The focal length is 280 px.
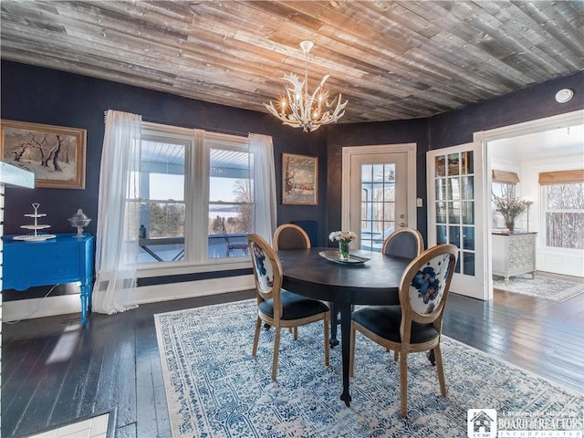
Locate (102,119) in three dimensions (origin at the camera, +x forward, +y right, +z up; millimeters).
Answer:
(3180, -2167, 1133)

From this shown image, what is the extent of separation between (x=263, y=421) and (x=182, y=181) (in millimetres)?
2962

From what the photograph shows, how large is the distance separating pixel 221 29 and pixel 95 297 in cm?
297

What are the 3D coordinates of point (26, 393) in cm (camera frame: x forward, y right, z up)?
(174, -166, -109)

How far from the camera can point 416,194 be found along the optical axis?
432 centimetres

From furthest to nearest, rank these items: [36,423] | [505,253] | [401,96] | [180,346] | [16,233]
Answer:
[505,253] → [401,96] → [16,233] → [180,346] → [36,423]

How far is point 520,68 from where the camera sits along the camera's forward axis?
112 inches

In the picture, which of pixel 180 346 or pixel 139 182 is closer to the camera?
pixel 180 346

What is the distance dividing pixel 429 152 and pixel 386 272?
307 centimetres

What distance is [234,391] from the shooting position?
178 centimetres

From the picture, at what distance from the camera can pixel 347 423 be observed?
1516 millimetres

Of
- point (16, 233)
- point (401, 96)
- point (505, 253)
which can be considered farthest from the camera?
point (505, 253)

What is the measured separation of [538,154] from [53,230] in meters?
7.82

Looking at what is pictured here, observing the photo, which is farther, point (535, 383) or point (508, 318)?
point (508, 318)

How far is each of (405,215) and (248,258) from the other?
2526 millimetres

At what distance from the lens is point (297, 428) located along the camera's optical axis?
1.49 metres

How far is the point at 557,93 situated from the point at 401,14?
233 cm

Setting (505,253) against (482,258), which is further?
(505,253)

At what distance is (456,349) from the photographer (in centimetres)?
230

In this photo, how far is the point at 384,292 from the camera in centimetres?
159

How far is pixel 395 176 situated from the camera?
175 inches

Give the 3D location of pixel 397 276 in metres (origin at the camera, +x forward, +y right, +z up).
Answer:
(1.81, 0.69, -0.38)

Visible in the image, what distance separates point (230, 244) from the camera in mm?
3980
